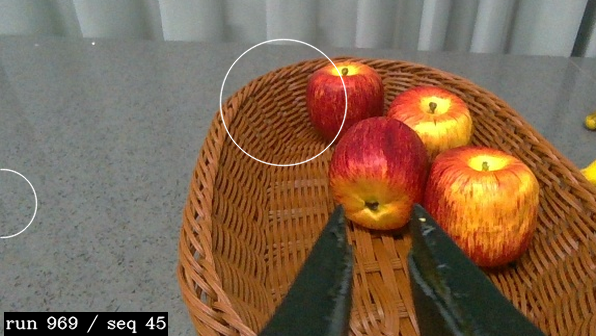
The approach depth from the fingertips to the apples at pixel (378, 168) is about 5 in.
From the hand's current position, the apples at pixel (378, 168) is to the right.
